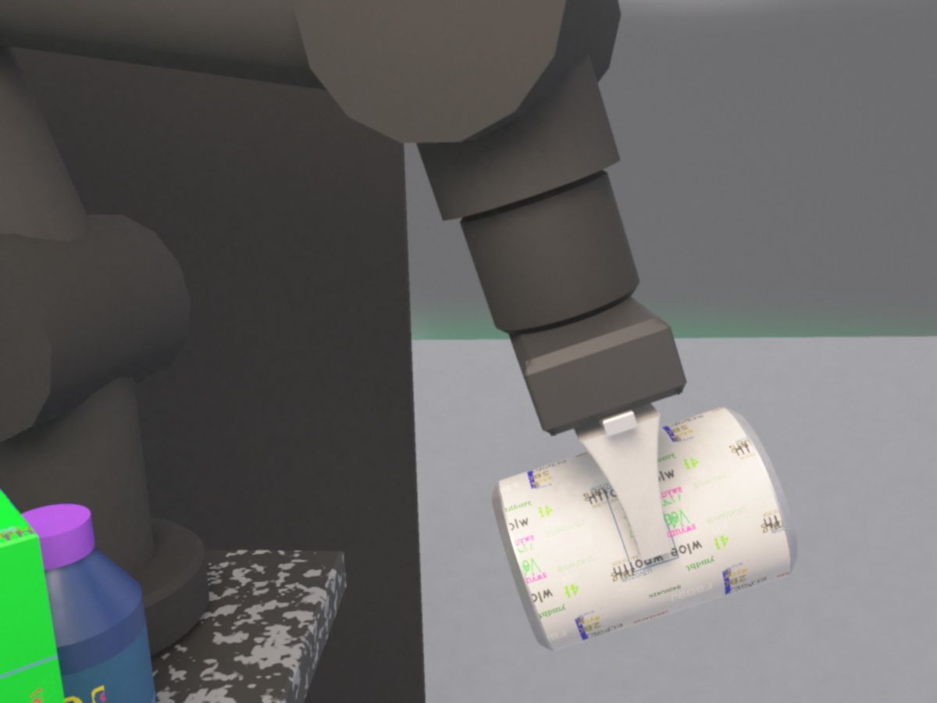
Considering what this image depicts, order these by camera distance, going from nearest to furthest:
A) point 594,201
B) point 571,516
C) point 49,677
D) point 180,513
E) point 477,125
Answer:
point 49,677
point 477,125
point 594,201
point 571,516
point 180,513

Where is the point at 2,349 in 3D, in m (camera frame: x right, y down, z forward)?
(-0.208, -0.001, 0.401)

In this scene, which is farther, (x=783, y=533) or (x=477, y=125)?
(x=783, y=533)

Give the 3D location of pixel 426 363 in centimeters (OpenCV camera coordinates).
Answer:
(-20.9, 6.1, 449.9)

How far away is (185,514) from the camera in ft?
2.928

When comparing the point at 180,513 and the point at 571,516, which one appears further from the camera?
the point at 180,513

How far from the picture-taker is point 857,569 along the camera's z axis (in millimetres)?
2426

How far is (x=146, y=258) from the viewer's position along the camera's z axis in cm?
46.3

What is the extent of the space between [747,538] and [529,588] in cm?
8.6

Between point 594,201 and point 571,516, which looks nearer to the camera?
point 594,201

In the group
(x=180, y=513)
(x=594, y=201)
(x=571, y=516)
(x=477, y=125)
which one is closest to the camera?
(x=477, y=125)

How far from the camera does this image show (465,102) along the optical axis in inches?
11.60

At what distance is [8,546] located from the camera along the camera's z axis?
0.244 m

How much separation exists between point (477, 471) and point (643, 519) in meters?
2.833

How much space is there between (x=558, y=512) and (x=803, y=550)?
241.3 cm

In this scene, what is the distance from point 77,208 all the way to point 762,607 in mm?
2152

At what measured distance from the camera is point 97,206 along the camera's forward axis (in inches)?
32.16

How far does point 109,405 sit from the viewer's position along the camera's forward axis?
448 millimetres

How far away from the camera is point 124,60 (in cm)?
38.4

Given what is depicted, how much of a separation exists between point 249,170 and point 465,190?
1.718ft

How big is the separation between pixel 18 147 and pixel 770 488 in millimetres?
368

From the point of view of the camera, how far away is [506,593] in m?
2.343

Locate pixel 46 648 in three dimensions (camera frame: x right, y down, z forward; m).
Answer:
(-0.120, 0.085, 0.256)
